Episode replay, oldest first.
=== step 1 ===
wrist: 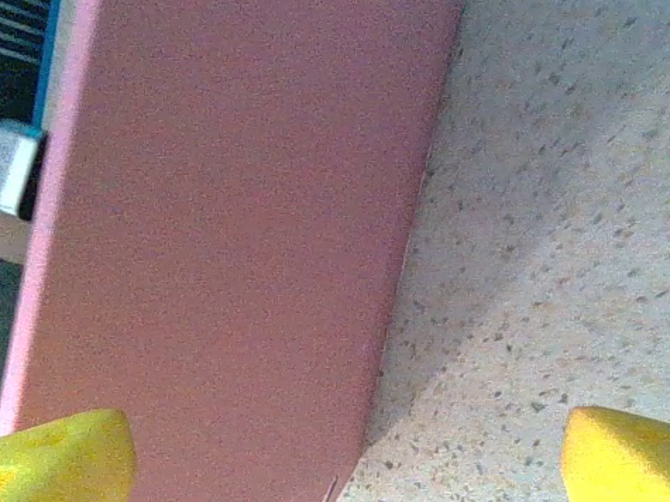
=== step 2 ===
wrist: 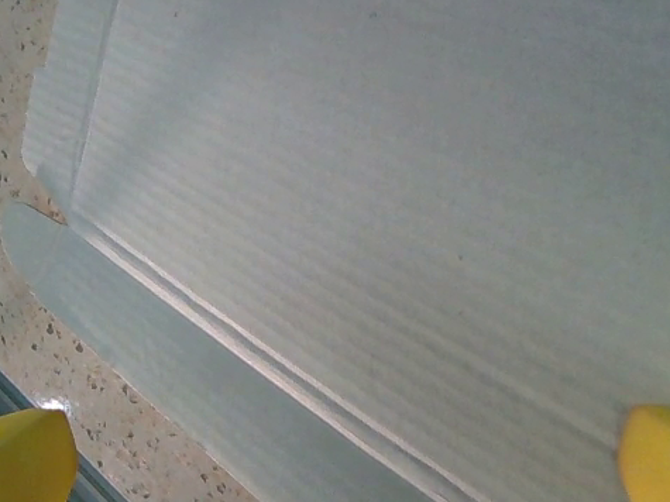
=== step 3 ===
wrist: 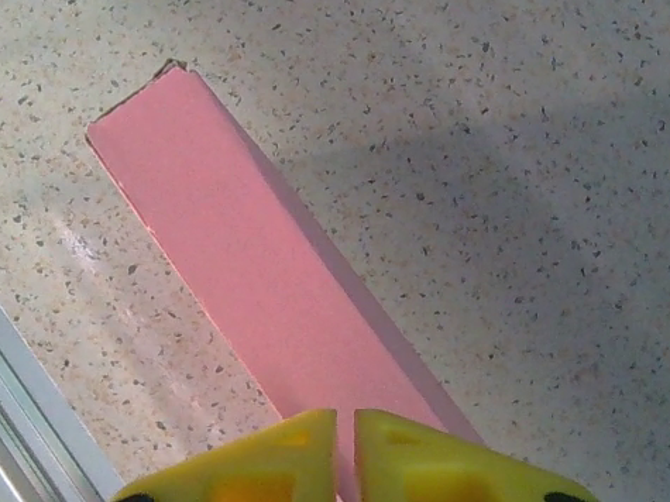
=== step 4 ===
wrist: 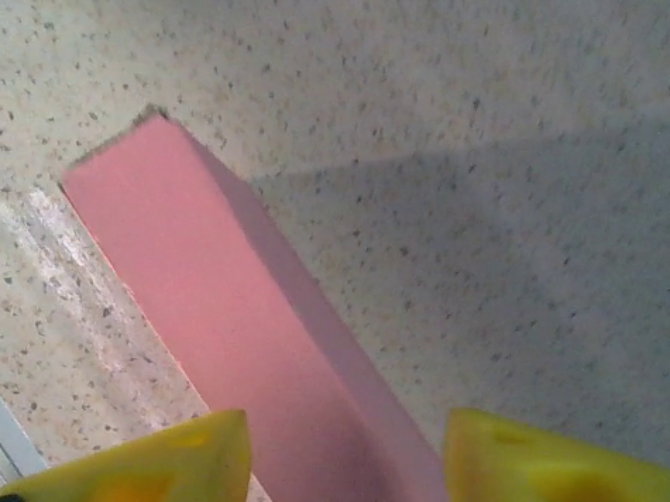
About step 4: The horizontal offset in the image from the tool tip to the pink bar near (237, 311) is 2.3 cm to the left.
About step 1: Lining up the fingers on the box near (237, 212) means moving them 2.7 cm to the left and 1.4 cm up.
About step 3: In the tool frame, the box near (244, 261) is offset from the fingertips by 2.2 cm to the left, 1.3 cm up and 3.8 cm forward.
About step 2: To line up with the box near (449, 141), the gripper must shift right.
